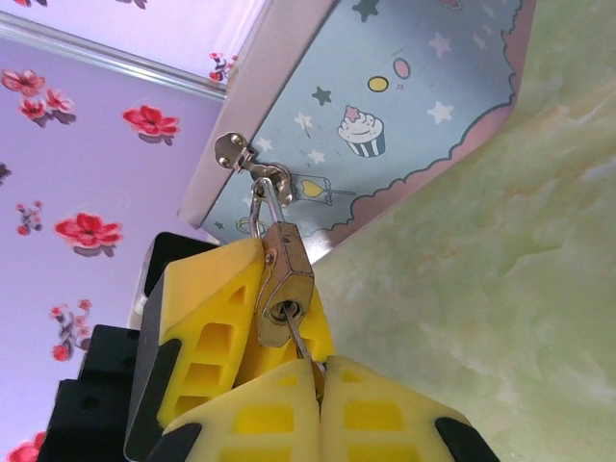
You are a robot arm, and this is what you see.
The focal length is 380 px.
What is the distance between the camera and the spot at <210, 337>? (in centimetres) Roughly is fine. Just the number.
11
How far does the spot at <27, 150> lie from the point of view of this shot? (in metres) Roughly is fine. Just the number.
0.72
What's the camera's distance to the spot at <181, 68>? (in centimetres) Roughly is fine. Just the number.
85
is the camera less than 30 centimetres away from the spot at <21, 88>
no
